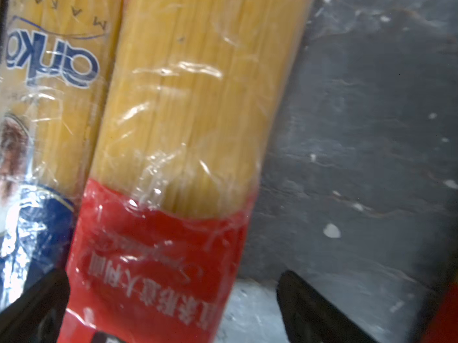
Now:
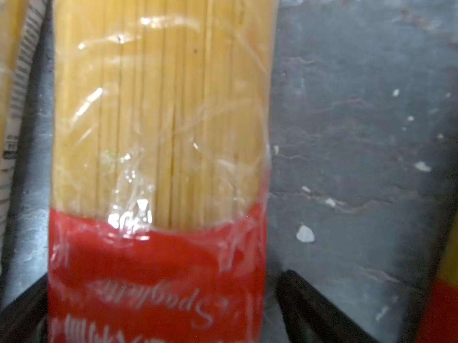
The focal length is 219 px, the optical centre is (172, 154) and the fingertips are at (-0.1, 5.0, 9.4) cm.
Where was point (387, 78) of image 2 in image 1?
[425, 102]
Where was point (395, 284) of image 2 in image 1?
[412, 283]
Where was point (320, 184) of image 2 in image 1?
[350, 190]
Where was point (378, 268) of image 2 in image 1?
[397, 268]
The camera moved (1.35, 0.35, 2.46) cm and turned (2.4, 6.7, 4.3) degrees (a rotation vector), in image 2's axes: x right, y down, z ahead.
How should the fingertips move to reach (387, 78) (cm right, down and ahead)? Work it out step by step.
Same point in image 1: (425, 102)
Lens distortion: small
Corrected for the turn = (425, 102) rotated by (-2.4, -6.7, -4.3) degrees = (367, 101)
Parallax in y = 101 − 78 = 23 px
Pixels from centre = 101 − 154 = -53 px
Depth = (focal length × move down − pixels from centre × move ahead) / parallax = (219 × 0.35 − (-53) × 2.46) / 23 = (76.65 − (-130.38)) / 23 = 207.03 / 23 = 9.0 cm
Right of the camera = (x − centre x) × depth / focal length = (387 − 172) × 9.0 / 219 = 8.8 cm
Down from the camera = (y − centre y) × depth / focal length = (78 − 154) × 9.0 / 219 = -3.1 cm
Offset = (right, down, depth) − fingertips = (8.8, -3.1, 9.0) − (-0.1, 5.0, 9.4) = (8.9, -8.1, -0.4) cm
Would the fingertips close on that exact spot? no
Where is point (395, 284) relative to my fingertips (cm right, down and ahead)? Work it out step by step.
Same point in image 1: (412, 283)
Lens distortion: small
Corrected for the turn = (412, 283) rotated by (-2.4, -6.7, -4.3) degrees = (374, 264)
Parallax in x = 374 − 395 = -21 px
Pixels from centre = 374 − 172 = 202 px
Depth = (focal length × move right − pixels from centre × move ahead) / parallax = (219 × 1.35 − 202 × 2.46) / (-21) = (295.65 − 496.92) / (-21) = -201.27 / (-21) = 9.6 cm
Right of the camera ≈ 9.8 cm
Down from the camera ≈ 5.3 cm
Offset = (right, down, depth) − fingertips = (9.8, 5.3, 9.6) − (-0.1, 5.0, 9.4) = (9.9, 0.3, 0.2) cm
Would the fingertips close on that exact spot? no
